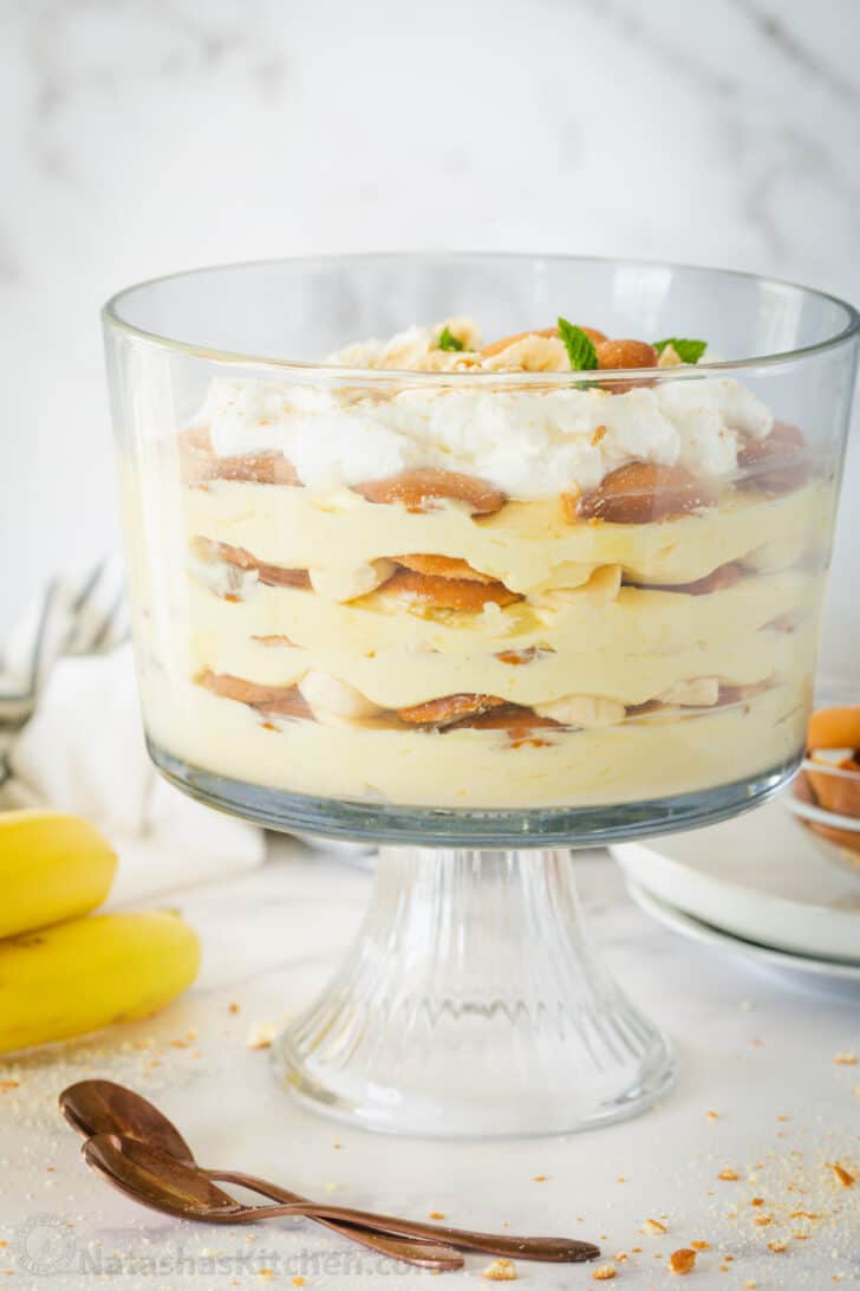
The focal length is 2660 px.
| the fluted glass stand depth value | 33.8 in. |
| closer one (the banana slice at (582, 712), the point at (227, 92)) | The banana slice at (582, 712). |
| distance from camera to the banana pudding dessert at (483, 576) | 28.8 in. |
| real distance the whipped cream topping at (487, 429) to the banana slice at (582, 712) | 3.4 in. |
| measured distance the banana pudding dessert at (483, 576) to the fluted glass stand at (476, 1006) | 7.3 in. |
| further back: the point at (139, 780) or the whipped cream topping | The point at (139, 780). |
| the point at (600, 10) z distance from camera | 42.0 in. |
| distance between the point at (139, 780) and the point at (226, 987) | 6.2 in. |
